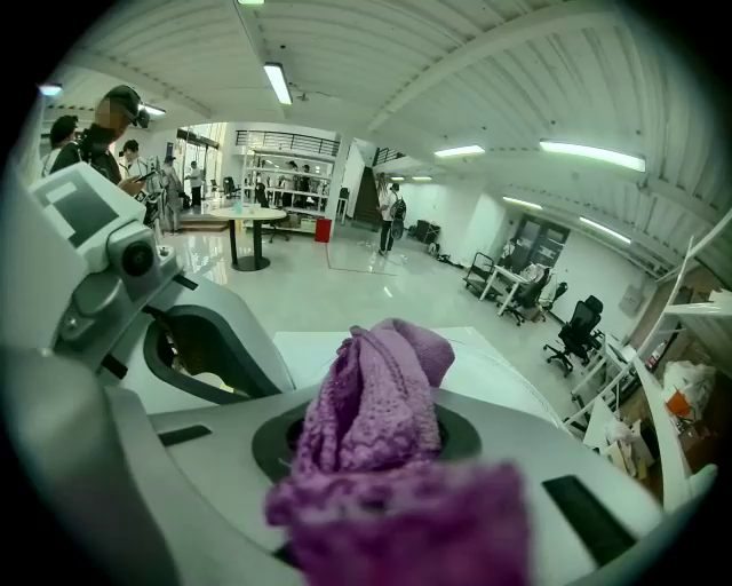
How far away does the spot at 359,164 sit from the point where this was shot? 5.20 m
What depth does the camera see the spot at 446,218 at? 5.00 m
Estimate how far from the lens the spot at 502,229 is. 4.64 m
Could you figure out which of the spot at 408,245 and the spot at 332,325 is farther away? the spot at 408,245
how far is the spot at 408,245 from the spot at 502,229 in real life 3.22 m
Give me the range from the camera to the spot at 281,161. 3.45 m
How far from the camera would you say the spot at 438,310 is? 2.44 m
